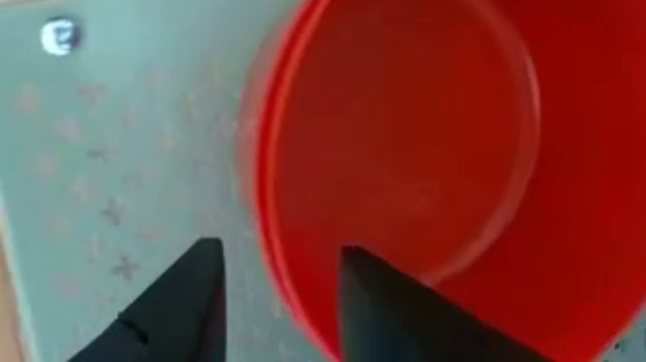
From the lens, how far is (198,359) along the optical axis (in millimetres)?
69

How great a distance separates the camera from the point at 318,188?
17.5 cm

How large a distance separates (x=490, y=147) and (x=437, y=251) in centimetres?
3.5

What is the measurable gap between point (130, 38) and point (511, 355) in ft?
0.389

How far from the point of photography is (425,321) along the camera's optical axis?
0.260 feet

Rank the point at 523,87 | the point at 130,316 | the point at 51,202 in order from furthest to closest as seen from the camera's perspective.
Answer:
the point at 523,87
the point at 51,202
the point at 130,316

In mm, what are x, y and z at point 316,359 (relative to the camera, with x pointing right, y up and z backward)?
(-3, -54, -197)

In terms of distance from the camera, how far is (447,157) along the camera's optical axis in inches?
7.60

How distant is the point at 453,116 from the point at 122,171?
0.315 feet

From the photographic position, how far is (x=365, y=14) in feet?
0.555

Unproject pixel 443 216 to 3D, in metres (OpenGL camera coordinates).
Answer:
(0.035, -0.010, -0.196)

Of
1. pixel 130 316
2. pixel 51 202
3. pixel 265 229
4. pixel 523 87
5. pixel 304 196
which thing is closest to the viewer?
pixel 130 316

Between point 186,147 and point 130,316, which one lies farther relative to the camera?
point 186,147

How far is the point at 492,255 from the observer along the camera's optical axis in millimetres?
201

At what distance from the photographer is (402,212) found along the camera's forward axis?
7.48 inches

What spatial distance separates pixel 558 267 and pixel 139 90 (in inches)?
4.93

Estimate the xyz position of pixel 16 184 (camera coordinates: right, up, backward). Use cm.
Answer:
(-7.5, -0.1, -14.7)

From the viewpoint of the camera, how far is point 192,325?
7.3cm

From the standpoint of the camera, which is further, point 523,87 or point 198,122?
point 523,87

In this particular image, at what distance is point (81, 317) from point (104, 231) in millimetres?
24

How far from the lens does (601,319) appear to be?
0.574 ft

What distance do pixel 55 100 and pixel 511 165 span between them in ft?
0.439

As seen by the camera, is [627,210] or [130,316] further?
[627,210]
